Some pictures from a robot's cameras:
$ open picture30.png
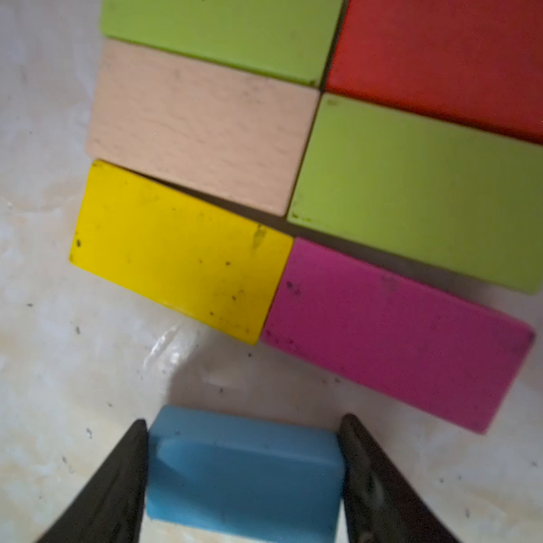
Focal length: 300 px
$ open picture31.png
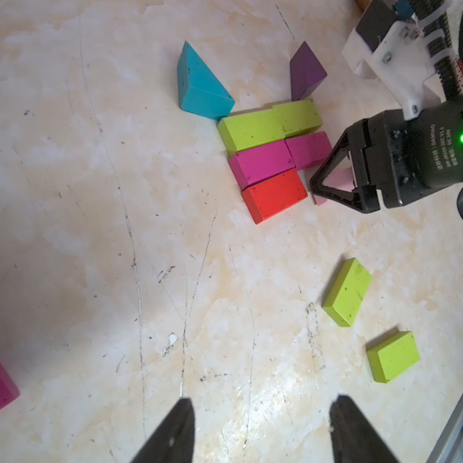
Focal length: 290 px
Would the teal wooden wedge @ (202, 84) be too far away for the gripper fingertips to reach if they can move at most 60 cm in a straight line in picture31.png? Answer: No
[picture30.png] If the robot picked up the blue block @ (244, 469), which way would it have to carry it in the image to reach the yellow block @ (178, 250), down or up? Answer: up
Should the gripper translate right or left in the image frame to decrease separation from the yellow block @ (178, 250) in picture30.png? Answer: left
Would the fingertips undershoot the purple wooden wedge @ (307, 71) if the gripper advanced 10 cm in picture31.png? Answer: Yes
